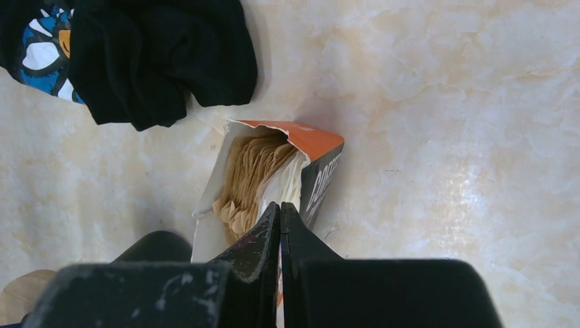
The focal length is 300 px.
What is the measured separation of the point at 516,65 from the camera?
0.229m

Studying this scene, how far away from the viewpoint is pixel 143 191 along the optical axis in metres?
0.365

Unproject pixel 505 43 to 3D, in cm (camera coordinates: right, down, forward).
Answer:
(16.8, -9.6, 22.9)

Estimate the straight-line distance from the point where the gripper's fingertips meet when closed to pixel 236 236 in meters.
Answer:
0.072

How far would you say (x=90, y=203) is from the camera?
15.63 inches

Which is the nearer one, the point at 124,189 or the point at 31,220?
the point at 124,189

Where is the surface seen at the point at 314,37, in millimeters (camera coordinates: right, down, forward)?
(22, -119, 273)

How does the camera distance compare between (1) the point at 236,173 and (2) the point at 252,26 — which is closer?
(1) the point at 236,173

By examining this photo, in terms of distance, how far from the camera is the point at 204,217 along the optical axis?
191 mm

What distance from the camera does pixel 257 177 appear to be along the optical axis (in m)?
0.183

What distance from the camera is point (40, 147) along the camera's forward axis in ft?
1.348

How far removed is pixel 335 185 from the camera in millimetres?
288

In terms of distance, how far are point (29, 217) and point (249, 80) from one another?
1.391 ft

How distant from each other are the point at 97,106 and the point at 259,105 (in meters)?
0.151

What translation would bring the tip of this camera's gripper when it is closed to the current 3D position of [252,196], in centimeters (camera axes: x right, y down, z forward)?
(-2.0, -0.1, 3.8)

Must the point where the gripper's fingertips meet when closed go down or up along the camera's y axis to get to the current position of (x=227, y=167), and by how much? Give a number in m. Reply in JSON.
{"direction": "up", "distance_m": 0.019}

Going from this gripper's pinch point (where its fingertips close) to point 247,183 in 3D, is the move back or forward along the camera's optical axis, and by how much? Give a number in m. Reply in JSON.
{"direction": "forward", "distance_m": 0.036}

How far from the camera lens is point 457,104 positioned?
245 millimetres

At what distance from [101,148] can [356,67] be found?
1.073 ft

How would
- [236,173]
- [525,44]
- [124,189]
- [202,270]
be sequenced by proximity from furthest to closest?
[124,189]
[525,44]
[236,173]
[202,270]

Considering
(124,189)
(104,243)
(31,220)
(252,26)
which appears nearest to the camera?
(252,26)

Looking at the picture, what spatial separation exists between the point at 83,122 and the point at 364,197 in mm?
363

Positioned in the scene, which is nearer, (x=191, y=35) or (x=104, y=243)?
(x=191, y=35)

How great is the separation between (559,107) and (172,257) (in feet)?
1.259

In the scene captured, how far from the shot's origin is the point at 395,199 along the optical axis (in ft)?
0.894

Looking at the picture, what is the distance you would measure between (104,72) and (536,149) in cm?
37.0

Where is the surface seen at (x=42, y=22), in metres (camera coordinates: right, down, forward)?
(-0.256, -0.148, 0.302)
